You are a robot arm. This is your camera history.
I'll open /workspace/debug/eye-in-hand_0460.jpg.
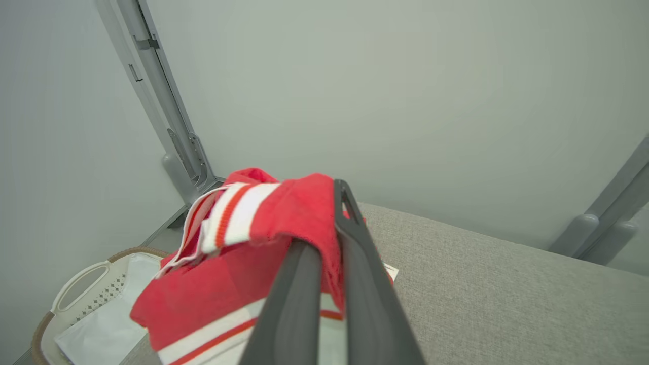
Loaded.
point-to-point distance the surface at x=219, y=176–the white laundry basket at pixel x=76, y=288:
45.0 cm
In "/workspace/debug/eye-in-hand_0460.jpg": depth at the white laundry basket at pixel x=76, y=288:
46.1 cm
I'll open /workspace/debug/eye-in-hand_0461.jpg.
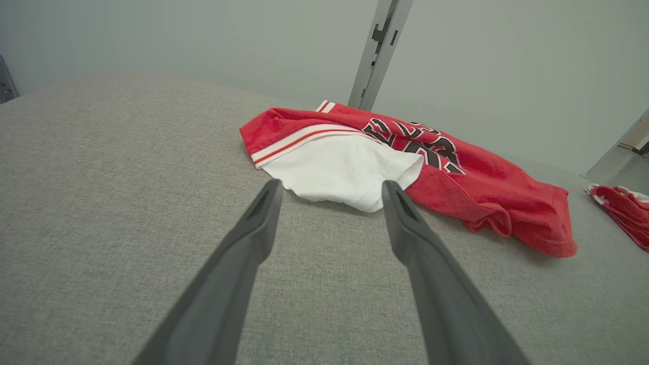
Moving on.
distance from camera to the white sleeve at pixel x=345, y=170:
24.4 cm
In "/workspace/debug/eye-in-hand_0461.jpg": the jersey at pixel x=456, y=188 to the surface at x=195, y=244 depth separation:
6.3 cm
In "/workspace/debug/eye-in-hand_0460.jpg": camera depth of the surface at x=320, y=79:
49.6 cm
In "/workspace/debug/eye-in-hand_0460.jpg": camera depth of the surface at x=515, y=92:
38.2 cm
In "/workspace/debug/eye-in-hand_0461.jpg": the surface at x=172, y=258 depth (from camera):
16.8 cm
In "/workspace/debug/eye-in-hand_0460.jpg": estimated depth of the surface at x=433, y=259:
24.5 cm
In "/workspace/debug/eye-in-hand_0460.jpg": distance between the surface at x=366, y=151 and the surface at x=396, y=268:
34.6 cm
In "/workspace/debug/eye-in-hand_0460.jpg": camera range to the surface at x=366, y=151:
55.1 cm
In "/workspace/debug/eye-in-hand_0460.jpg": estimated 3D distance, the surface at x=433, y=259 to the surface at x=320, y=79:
39.1 cm
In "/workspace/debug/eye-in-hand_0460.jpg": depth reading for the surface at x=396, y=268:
23.7 cm
